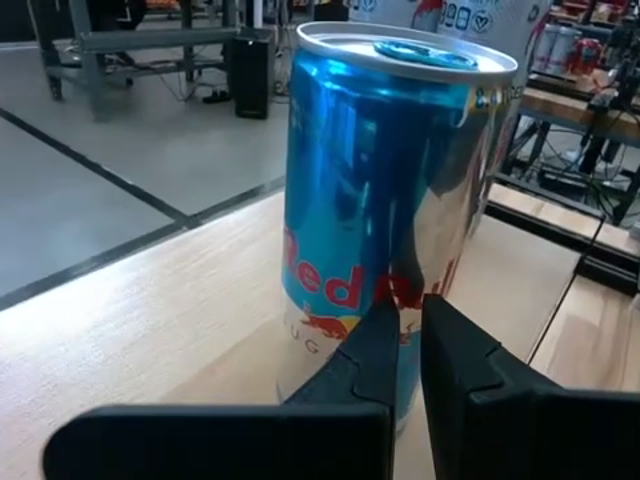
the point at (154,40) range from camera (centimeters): 302.5
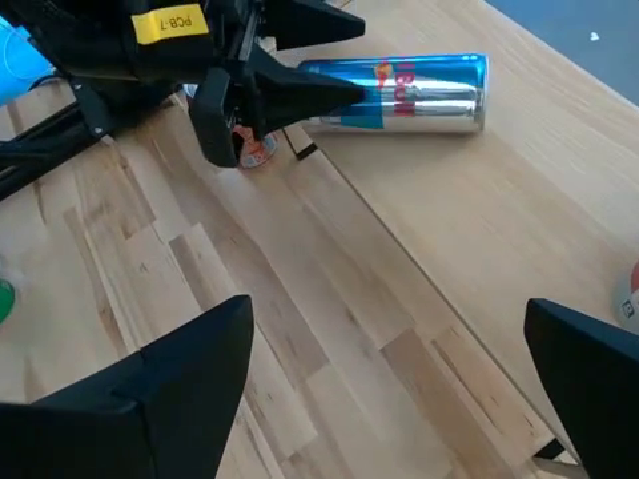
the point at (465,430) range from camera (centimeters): 36.0
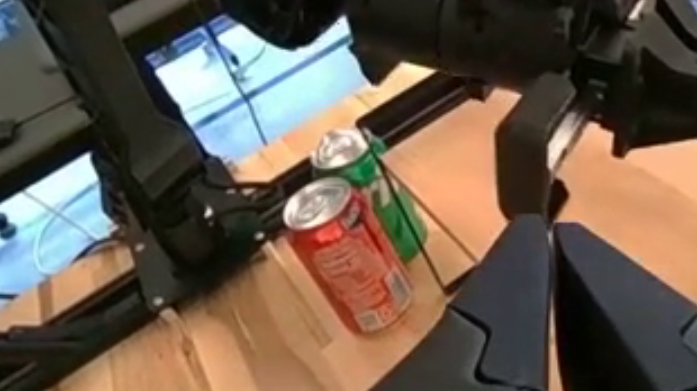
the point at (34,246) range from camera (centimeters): 285.5
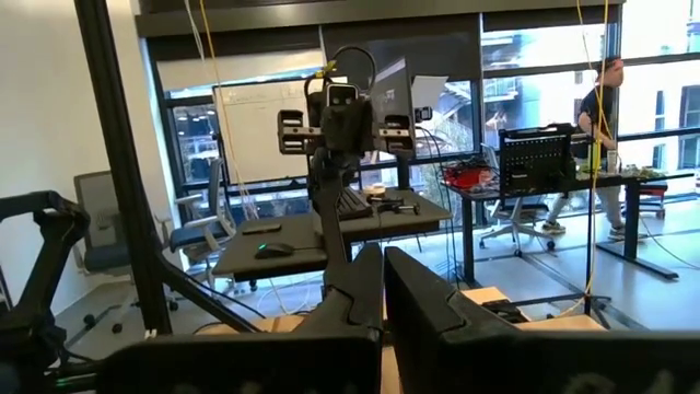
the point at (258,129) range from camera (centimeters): 322.4
